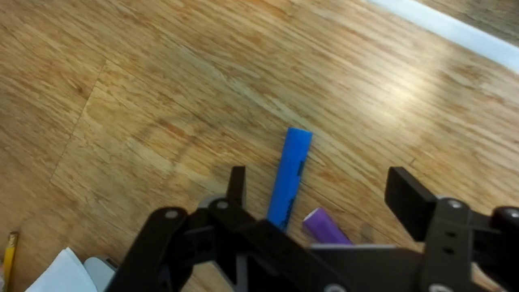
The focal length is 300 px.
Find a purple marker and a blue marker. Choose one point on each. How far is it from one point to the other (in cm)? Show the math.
Purple marker: pixel (319, 224), depth ≈ 20.8 cm
Blue marker: pixel (298, 139), depth ≈ 21.0 cm
Difference across the image ≈ 6.2 cm
Depth difference = 21.0 − 20.8 = 0.2 cm
Distance = √(difference across the image² + depth difference²) = √(6.2² + 0.2²) = 6.2 cm
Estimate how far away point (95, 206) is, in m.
0.27
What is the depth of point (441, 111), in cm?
20.2
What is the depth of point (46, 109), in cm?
28.6
